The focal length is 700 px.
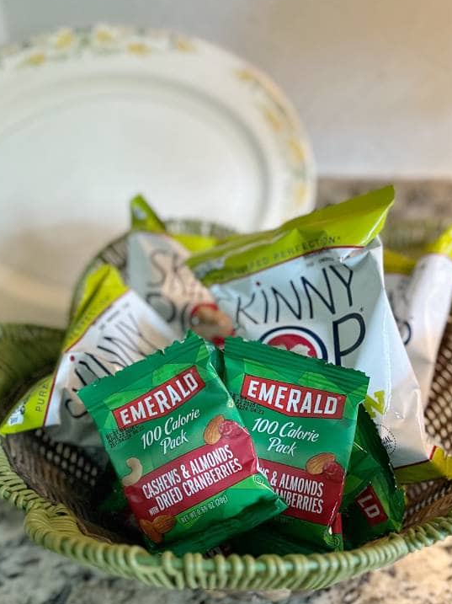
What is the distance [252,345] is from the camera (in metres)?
0.54

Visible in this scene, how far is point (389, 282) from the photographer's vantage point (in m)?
0.70

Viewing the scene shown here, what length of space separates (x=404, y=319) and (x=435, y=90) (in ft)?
1.25

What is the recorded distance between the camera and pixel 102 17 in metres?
0.96

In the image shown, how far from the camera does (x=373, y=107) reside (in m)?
0.92

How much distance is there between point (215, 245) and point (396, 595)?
371mm

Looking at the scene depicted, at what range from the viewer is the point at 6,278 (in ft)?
2.95

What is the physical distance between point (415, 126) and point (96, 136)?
41 centimetres

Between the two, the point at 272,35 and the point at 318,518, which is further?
the point at 272,35

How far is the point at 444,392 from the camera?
68 centimetres

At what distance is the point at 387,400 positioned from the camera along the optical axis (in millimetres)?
564

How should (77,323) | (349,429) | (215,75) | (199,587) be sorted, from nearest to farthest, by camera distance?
(199,587), (349,429), (77,323), (215,75)

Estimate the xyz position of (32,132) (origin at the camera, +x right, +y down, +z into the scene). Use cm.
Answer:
(-24, -21, 89)

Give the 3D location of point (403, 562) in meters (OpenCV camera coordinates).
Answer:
(0.16, 0.23, 0.60)

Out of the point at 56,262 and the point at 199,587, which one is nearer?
the point at 199,587

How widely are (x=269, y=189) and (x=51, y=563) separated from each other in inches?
19.8

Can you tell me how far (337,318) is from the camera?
584 mm

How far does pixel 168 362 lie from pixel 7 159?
1.58 feet

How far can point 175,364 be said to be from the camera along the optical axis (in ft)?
1.72

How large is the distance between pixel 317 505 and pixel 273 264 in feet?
0.70

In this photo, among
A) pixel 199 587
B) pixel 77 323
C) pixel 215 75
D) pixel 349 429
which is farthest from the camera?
pixel 215 75

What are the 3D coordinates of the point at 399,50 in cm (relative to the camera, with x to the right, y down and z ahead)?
(21, -31, 89)

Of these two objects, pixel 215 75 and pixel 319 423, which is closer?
pixel 319 423
